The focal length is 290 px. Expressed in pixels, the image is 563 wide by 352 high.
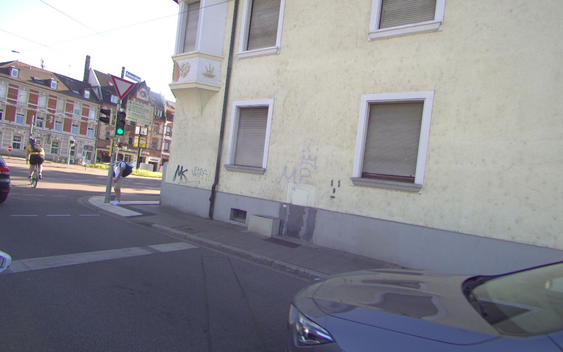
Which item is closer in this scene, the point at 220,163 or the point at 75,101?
the point at 220,163

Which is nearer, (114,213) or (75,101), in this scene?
(114,213)

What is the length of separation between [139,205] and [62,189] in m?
5.14

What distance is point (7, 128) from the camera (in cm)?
4370

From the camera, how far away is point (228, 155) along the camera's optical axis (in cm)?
890

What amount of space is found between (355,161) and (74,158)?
5946 centimetres

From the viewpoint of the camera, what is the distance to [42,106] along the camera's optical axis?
4729cm

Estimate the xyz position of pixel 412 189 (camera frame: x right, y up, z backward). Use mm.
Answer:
(2719, -119, -6082)

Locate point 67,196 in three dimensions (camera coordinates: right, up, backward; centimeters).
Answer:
(-806, -44, -1085)

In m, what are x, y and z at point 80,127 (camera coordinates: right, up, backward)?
(-36.34, 9.71, -52.09)

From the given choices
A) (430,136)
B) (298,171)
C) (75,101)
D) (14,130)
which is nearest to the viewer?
(430,136)

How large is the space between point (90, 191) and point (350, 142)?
12254 mm

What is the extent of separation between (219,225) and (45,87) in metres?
56.1

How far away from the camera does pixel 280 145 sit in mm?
7946

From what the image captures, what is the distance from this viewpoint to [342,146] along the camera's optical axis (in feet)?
23.0

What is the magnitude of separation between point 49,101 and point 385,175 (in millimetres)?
59573

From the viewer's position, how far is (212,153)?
30.4 feet

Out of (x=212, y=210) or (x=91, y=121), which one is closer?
(x=212, y=210)

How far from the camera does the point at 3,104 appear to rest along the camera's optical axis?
141 feet

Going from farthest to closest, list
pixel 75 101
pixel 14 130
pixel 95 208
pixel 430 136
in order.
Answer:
pixel 75 101
pixel 14 130
pixel 95 208
pixel 430 136

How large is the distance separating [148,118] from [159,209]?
353 centimetres

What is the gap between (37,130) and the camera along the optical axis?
153 feet

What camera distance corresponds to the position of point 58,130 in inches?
2049
